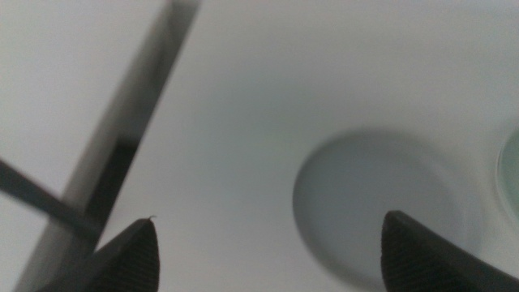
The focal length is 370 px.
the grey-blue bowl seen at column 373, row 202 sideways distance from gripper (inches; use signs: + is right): 4
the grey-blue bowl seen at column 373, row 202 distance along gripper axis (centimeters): 23
